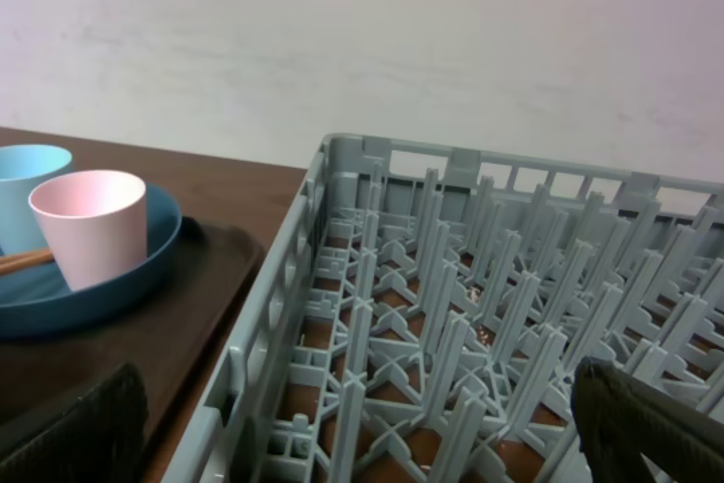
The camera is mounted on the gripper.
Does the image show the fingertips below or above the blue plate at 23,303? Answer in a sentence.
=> In the image, the fingertips are below the blue plate at 23,303.
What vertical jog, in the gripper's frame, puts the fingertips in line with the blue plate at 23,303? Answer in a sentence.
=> The gripper's vertical error to the blue plate at 23,303, expressed in its own frame, is 76 mm down.
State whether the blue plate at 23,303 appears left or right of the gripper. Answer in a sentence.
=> To grasp the blue plate at 23,303, the jaws have to slide left.
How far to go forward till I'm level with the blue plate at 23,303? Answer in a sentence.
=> The gripper's remaining advance to be level with the blue plate at 23,303 is 153 mm.
